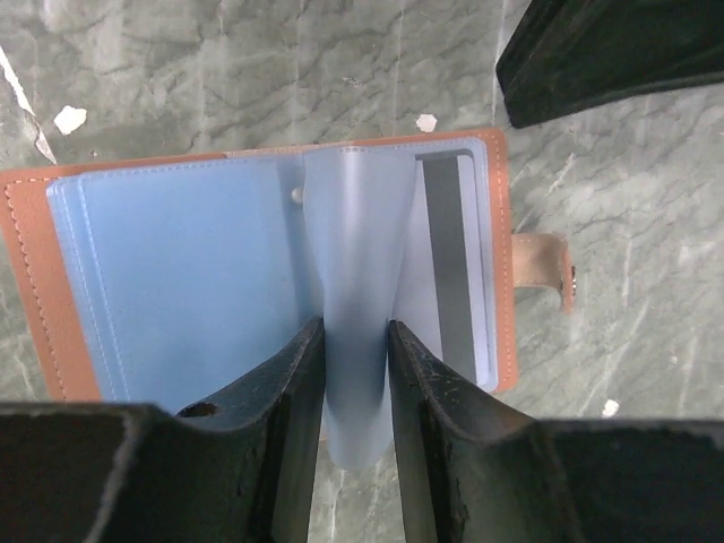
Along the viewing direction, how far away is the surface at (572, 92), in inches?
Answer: 4.1 in.
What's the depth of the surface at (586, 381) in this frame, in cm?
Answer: 20.2 cm.
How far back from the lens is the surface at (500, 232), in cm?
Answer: 17.0 cm.
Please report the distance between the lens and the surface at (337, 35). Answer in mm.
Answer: 144 mm.
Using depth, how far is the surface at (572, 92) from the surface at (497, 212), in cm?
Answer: 6.8 cm.
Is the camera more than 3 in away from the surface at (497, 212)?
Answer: Yes.
